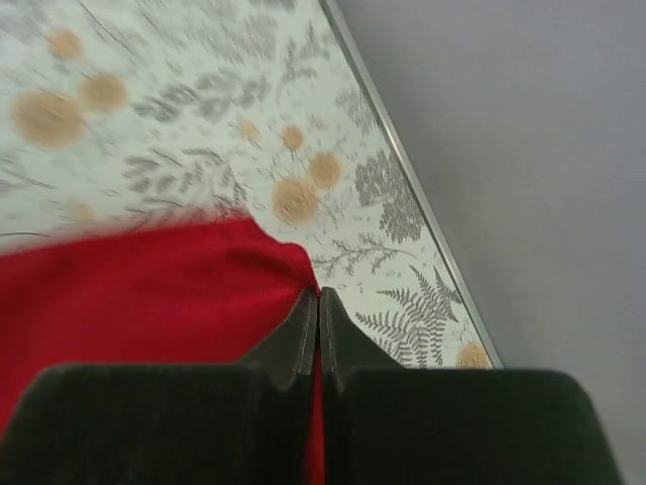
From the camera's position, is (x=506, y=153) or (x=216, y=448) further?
(x=506, y=153)

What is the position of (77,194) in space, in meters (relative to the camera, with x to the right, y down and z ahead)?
(-0.179, -0.038, 0.286)

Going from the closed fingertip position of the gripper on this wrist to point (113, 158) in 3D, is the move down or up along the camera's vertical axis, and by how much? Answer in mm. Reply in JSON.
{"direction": "up", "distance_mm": 86}

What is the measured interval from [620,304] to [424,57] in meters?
0.271

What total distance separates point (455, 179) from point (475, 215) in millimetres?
42

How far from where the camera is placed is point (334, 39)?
0.385 meters

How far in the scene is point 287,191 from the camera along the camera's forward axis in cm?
34.7

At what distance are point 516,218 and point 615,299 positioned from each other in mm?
101

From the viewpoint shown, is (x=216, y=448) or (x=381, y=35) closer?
(x=216, y=448)

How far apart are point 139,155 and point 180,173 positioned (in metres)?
0.032

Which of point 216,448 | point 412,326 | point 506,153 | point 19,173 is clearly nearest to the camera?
point 216,448

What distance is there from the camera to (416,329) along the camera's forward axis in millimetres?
380

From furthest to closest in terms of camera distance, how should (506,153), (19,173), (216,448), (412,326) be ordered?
(412,326), (506,153), (19,173), (216,448)

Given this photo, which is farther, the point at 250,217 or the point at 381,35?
the point at 381,35

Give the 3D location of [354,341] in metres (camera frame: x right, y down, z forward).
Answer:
(0.007, 0.022, 0.094)

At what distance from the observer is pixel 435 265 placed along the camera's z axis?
398 millimetres

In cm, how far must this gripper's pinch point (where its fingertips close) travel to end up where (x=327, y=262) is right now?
20.4

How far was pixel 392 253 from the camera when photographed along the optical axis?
38.0 cm

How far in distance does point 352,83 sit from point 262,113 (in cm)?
10.0

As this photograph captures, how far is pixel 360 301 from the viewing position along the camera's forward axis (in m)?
0.361

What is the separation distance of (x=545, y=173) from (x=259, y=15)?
284 mm

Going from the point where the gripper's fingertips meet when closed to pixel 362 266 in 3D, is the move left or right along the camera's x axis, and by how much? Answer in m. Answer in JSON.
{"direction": "right", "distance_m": 0.038}

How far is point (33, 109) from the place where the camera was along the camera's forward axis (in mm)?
281

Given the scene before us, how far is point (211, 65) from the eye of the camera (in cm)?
33.5

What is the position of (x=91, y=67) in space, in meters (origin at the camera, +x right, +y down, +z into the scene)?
(-0.177, -0.137, 0.299)

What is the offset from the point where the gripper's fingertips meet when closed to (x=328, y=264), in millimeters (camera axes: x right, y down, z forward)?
(6, -4, 204)

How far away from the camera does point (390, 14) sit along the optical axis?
14.84 inches
